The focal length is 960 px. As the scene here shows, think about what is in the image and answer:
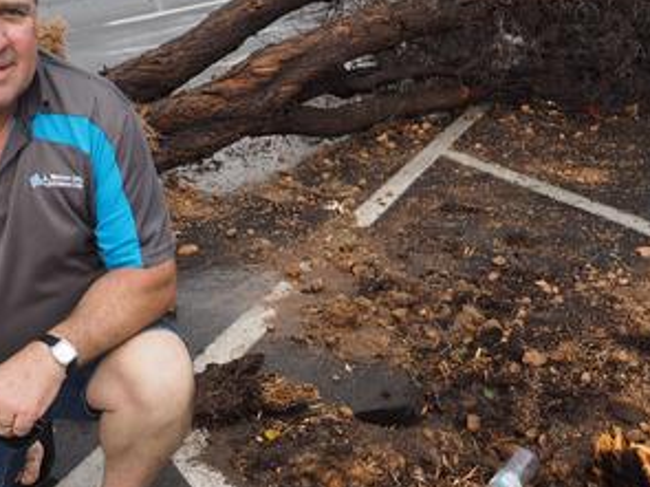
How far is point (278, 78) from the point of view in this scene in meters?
5.59

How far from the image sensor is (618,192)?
570 centimetres

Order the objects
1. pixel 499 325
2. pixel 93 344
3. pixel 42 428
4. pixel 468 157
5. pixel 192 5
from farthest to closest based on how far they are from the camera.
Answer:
pixel 192 5
pixel 468 157
pixel 499 325
pixel 42 428
pixel 93 344

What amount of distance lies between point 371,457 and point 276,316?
1.16m

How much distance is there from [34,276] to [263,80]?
11.4ft

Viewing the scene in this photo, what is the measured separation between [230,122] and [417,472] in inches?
117

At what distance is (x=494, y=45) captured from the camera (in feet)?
23.7

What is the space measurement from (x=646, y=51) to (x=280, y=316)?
516 centimetres

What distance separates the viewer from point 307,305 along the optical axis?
4000 millimetres

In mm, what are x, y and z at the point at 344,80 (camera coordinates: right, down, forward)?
(136, -1133, 6620)

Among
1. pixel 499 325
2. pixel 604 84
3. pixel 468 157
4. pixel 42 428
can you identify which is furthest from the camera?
pixel 604 84

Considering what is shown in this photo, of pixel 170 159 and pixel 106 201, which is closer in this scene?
pixel 106 201

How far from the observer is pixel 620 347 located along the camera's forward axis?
11.9 feet

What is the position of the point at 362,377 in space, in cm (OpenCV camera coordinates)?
(13, 47, 337)

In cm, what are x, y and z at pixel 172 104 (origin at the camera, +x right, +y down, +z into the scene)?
(-82, -75, 512)

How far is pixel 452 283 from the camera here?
4193mm

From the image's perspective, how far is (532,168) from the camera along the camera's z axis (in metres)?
6.11

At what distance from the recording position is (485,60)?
724 cm

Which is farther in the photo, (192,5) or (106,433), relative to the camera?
(192,5)

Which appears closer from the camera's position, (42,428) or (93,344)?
(93,344)

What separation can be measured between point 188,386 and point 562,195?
12.3ft

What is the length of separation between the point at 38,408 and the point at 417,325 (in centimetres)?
194

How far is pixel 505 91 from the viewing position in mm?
7646
